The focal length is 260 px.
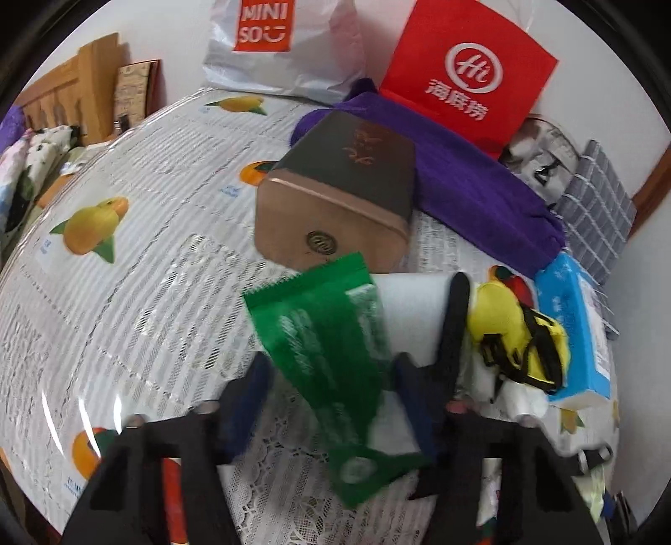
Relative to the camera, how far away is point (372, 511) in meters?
0.101

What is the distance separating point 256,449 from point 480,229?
0.254 meters

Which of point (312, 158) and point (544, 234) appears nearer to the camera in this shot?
point (312, 158)

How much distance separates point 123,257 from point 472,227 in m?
0.293

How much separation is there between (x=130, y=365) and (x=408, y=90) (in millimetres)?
449

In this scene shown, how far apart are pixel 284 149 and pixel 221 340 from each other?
0.192 m

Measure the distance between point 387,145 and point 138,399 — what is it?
8.59 inches

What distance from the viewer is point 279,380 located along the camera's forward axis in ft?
0.412

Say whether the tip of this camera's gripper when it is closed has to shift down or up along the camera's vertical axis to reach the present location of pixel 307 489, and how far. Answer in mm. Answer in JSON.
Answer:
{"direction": "down", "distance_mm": 64}

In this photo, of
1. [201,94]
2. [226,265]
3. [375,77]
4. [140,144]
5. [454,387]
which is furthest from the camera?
[375,77]

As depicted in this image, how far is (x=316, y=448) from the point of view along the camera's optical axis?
0.371 ft

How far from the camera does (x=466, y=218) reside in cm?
21.5

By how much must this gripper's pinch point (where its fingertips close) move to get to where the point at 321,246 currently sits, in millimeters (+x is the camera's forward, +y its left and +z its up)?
(6, 5, 59)

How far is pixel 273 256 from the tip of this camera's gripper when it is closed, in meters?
0.071

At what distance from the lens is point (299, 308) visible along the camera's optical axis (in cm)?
9.0

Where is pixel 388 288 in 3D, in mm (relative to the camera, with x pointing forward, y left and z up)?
(116, -26, 1)

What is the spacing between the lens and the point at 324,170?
12.1 cm

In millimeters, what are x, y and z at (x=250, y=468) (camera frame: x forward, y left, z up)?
(99, 39, -86)

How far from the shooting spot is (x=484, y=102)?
0.256 meters

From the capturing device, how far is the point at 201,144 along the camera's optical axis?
20.2 centimetres

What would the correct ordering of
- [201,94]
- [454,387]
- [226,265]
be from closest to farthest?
1. [454,387]
2. [226,265]
3. [201,94]

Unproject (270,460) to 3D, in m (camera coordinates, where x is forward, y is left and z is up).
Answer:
(0.104, 0.030, -0.083)

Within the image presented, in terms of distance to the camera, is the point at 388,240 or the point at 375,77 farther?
the point at 375,77

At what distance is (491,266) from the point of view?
224 mm

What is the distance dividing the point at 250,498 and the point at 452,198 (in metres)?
0.266

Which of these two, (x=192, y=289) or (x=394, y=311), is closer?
(x=394, y=311)

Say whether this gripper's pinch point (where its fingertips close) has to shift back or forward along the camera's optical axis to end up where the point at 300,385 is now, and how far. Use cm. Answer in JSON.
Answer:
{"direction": "back", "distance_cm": 3.7}
